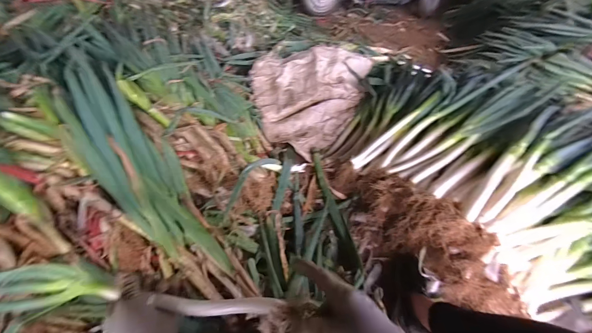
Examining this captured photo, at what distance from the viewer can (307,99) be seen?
4.159 ft

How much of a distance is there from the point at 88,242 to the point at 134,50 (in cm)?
61.5

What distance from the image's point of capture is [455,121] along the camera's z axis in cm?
97.0

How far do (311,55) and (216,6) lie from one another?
713 mm

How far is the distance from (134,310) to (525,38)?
85.48 inches

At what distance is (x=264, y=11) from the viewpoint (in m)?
1.852

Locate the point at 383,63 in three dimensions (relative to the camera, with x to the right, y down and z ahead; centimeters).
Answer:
(51.0, -59.9, 148.3)

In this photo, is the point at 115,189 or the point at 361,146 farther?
the point at 361,146

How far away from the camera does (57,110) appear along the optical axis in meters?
0.671

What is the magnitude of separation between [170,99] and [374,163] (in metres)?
0.722

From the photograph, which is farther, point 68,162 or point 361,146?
point 361,146

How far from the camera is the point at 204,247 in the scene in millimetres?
683

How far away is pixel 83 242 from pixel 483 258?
3.387 feet

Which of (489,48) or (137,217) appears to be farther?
(489,48)

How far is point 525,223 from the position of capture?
0.758 m

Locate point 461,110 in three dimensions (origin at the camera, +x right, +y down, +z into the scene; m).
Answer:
(0.647, -0.220, 1.000)

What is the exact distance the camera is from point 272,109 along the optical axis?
3.893ft

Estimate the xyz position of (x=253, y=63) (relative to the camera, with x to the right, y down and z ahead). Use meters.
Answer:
(-0.224, -0.539, 1.337)

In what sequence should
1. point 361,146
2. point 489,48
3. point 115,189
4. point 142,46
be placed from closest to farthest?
point 115,189 → point 142,46 → point 361,146 → point 489,48

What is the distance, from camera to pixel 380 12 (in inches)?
89.03

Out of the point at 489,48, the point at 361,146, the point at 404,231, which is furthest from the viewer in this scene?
the point at 489,48

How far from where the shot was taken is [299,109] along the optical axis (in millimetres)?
1237

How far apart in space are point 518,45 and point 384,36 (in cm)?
86.0
